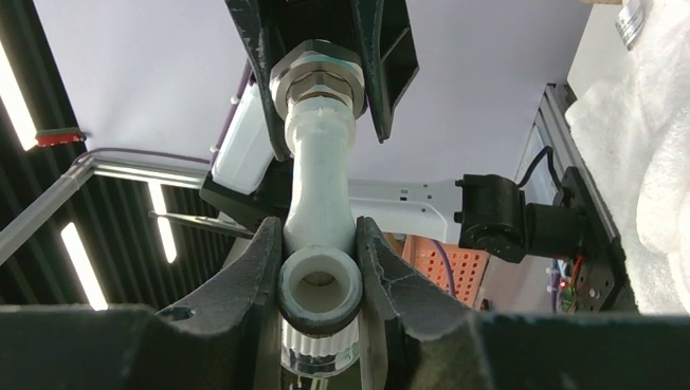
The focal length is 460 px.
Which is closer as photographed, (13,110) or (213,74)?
(213,74)

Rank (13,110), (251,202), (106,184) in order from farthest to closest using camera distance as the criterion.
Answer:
(106,184) > (13,110) > (251,202)

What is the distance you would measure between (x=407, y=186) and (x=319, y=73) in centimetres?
38.5

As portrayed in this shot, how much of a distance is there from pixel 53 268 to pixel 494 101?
2852mm

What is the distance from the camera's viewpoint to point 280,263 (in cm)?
11.4

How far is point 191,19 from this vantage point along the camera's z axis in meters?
0.78

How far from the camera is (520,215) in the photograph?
52.8 centimetres

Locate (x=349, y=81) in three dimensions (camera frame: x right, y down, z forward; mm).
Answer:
(2, -45, 181)

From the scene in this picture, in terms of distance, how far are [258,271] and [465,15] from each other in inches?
27.74

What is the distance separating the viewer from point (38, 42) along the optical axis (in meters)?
2.20

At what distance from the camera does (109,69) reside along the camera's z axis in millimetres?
865

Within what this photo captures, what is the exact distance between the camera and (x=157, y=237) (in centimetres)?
372.5

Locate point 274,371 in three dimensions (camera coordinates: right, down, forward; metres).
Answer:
(-0.016, 0.039, 0.102)

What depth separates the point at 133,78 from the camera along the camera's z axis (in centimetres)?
87.1

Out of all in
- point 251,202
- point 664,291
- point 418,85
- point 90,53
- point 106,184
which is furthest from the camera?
point 106,184

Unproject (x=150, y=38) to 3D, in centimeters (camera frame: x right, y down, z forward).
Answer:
(-35.6, -28.7, 80.9)

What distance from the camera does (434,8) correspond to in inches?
27.65

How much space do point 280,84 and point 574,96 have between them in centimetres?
61.7

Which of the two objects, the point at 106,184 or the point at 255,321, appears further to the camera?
the point at 106,184

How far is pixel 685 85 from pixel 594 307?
9.71 inches

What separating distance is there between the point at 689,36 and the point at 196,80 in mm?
752

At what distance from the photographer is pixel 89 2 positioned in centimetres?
78.1

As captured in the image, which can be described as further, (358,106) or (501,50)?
(501,50)
